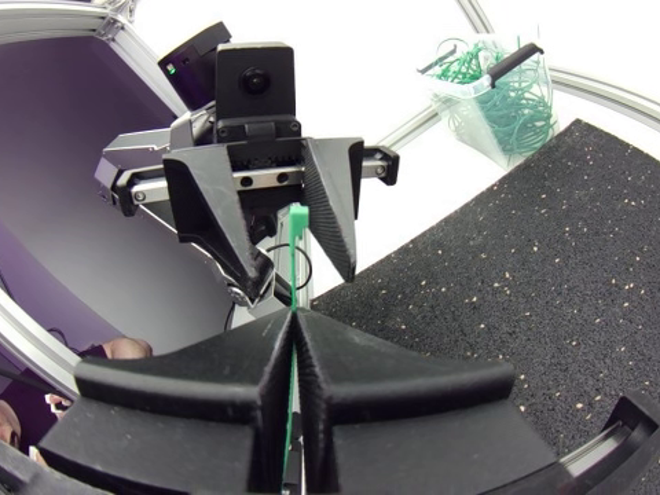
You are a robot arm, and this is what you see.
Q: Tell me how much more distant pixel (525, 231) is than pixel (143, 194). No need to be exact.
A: 206 mm.
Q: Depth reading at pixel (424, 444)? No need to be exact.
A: 35 mm.
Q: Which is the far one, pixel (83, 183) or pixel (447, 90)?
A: Pixel (83, 183).
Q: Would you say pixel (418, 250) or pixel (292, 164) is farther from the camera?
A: Pixel (418, 250).
